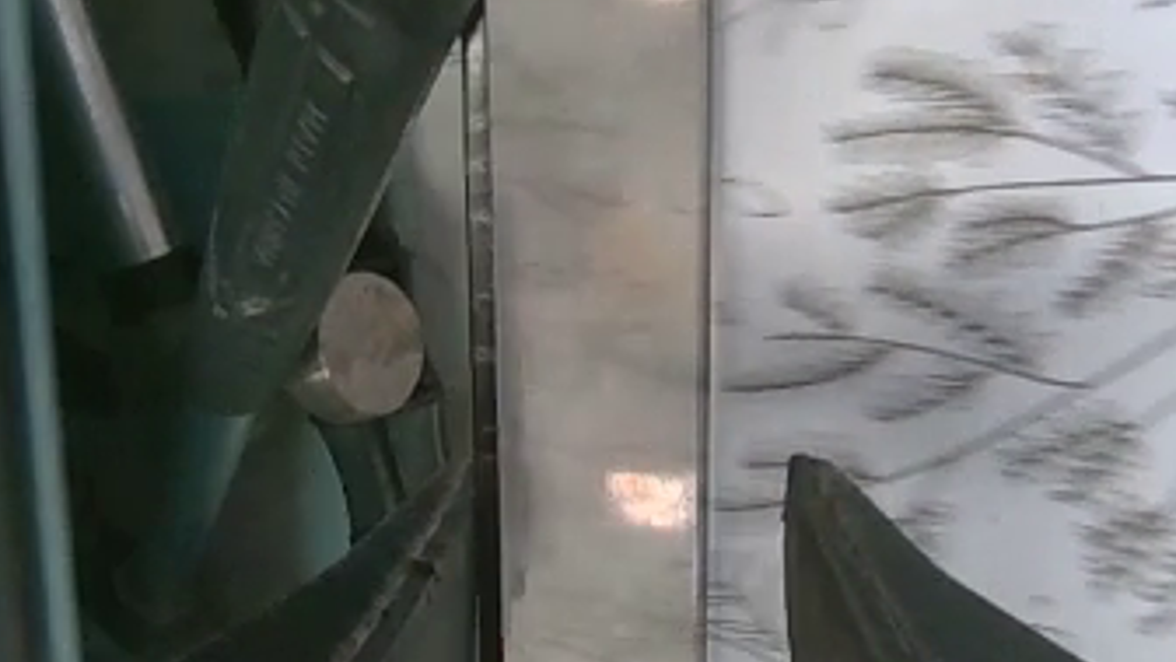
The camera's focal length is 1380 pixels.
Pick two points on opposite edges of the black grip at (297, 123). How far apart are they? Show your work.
True size: about 1.5 cm
Opposite edges: (241, 108), (396, 151)
Size in the image = sqrt((396 - 241)^2 + (151 - 108)^2) = 161 px
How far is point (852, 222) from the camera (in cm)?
19.5
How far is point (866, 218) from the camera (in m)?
0.20
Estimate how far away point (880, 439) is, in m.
0.20
